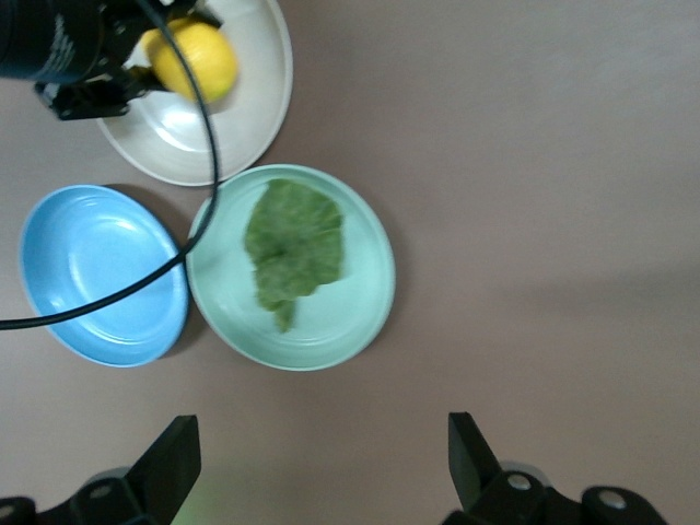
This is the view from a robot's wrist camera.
Input: Estimate depth: the point at (221, 277). Reply in plain English.
Output: The depth of the point at (221, 277) is 0.405 m.
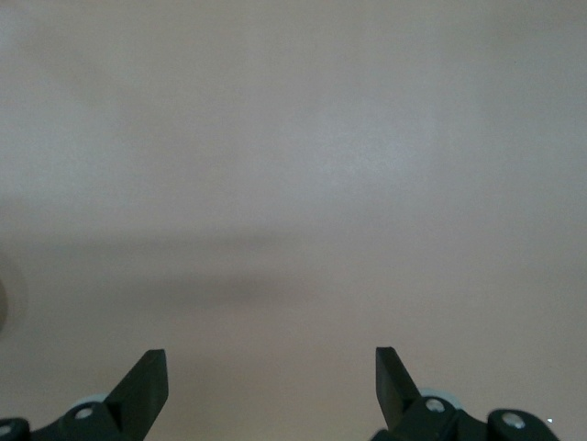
Input: Estimate depth: the point at (184, 352). Reply in plain English.
Output: The depth of the point at (184, 352) is 0.647 m.
